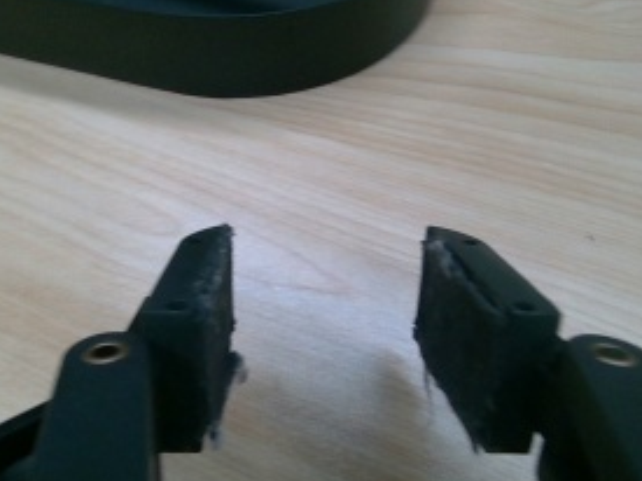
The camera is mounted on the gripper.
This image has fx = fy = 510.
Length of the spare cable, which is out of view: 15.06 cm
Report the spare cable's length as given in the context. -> 15.06 cm
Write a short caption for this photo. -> An open black gripper hovers over a light wood-grain surface near the curved edge of a dark object.
The spot at pixel column 124, row 386 and the spot at pixel column 17, row 281: which of them is farther from the lens? -> spot at pixel column 17, row 281
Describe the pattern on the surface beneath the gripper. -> Light wood grain
I'm checking: the black tray near column 260, row 68 further than 80 millimetres from the camera? (Y/N) -> Y
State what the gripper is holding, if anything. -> Nothing; its jaws are empty
What's the camera's distance to the spot at pixel column 54, row 346? Answer in millimetres. A rough figure will do. Leave out the unit. -> 119
